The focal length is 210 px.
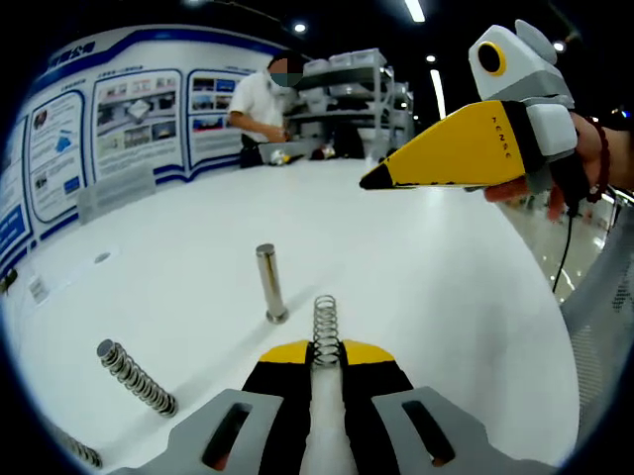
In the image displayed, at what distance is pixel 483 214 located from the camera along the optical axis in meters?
0.377

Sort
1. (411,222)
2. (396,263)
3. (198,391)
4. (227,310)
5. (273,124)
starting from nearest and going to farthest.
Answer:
(198,391)
(227,310)
(396,263)
(411,222)
(273,124)

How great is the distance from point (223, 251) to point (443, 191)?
0.624 metres

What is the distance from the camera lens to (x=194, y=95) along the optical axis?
4.755ft

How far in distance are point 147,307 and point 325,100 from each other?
2.701 meters

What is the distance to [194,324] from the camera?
134 millimetres

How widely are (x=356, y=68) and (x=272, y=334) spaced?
8.125 ft

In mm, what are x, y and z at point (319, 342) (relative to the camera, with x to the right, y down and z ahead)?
(-1, 63, 121)

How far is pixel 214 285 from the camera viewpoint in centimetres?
17.9

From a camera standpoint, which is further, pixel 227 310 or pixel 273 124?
pixel 273 124

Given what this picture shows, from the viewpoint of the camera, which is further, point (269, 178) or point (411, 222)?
point (269, 178)

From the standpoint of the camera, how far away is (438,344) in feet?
0.379

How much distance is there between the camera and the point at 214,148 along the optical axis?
1888 mm

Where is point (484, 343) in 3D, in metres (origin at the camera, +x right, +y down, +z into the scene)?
(0.120, 0.074, 0.106)

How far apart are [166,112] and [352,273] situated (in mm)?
2233

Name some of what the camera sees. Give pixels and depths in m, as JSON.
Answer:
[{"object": "spring", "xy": [326, 321], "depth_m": 0.133}, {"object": "bare pin", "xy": [268, 283], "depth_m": 0.128}]

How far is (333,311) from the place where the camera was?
142 mm

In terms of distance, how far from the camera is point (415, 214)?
356 mm
